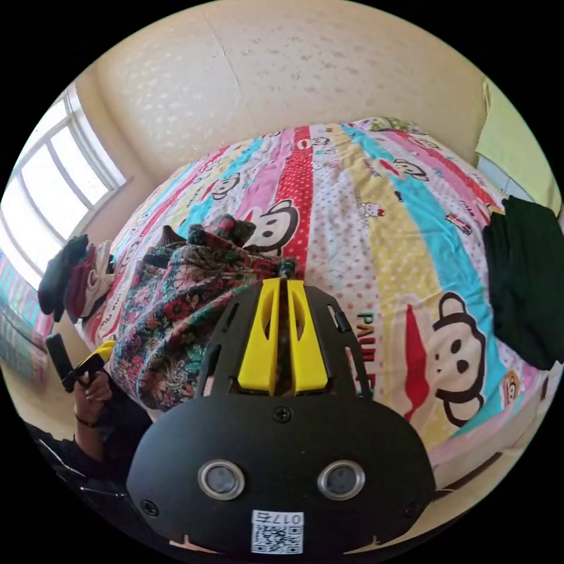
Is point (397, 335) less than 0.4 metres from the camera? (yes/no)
yes
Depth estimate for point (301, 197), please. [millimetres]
389 millimetres
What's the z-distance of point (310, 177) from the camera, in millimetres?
442 millimetres
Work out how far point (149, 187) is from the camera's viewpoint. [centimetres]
135.2 centimetres
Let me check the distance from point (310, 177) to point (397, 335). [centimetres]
48.8 centimetres
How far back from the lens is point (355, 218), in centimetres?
31.6 centimetres
